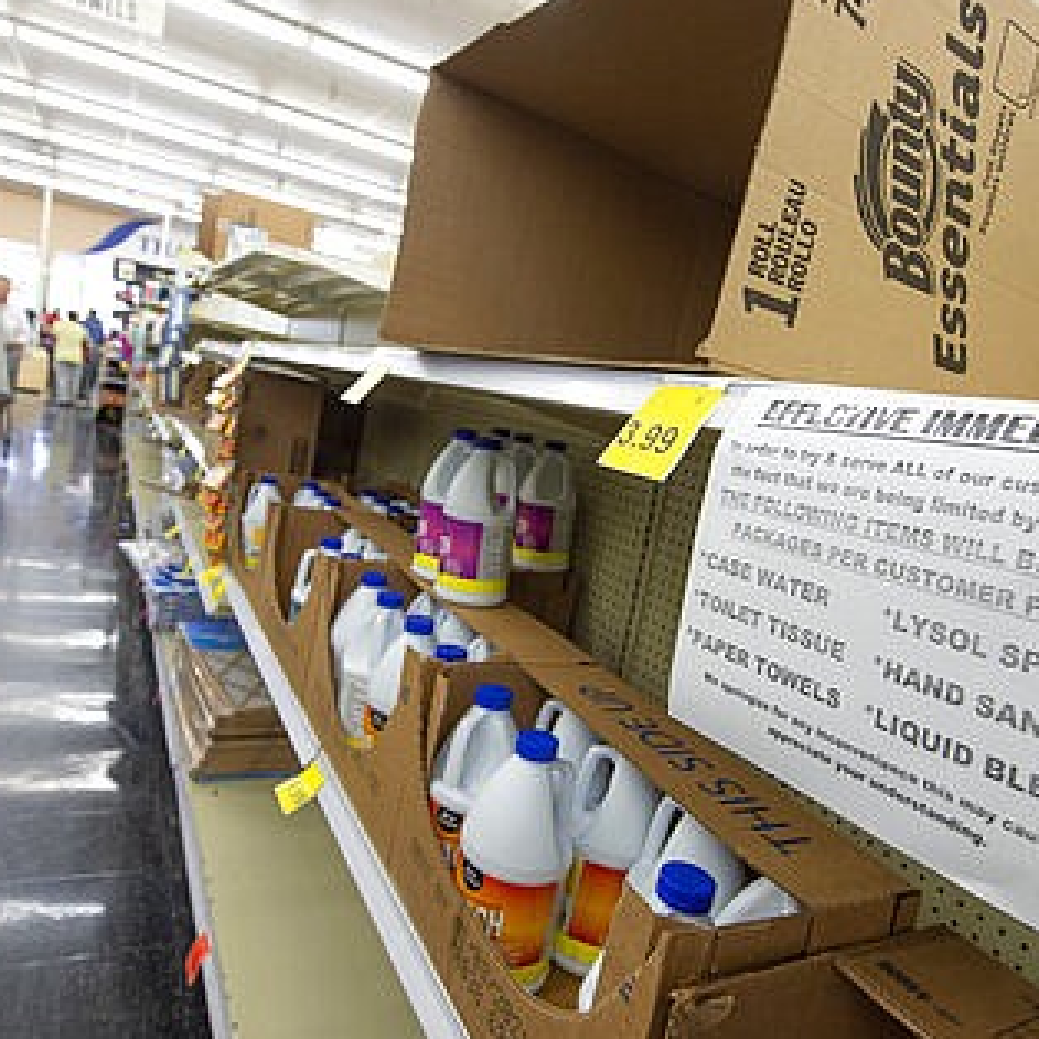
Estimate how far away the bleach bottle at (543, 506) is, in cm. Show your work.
Endpoints: (550, 440), (539, 573)
True size ≈ 20.8 cm
Size in the image = √((550 - 539)² + (573 - 440)²) = 133 px
Focal length ≈ 820 px
Depth = focal length × true size / size in the image = 820 × 20.8 / 133 = 128.2 cm
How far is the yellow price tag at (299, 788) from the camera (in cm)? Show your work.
Endpoints: (276, 805), (324, 773)
True size ≈ 8.1 cm
Size in the image = √((324 - 276)² + (805 - 773)²) = 58 px
Depth = focal length × true size / size in the image = 820 × 8.1 / 58 = 114.5 cm
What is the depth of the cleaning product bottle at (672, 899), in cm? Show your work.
Endpoints: (692, 862), (585, 1012)
True size ≈ 13.4 cm
Size in the image = √((692 - 585)² + (1012 - 862)²) = 184 px
Depth = focal length × true size / size in the image = 820 × 13.4 / 184 = 59.7 cm
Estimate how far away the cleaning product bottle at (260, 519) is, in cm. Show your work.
Endpoints: (277, 479), (244, 560)
True size ≈ 19.9 cm
Size in the image = √((277 - 244)² + (560 - 479)²) = 87 px
Depth = focal length × true size / size in the image = 820 × 19.9 / 87 = 187.6 cm
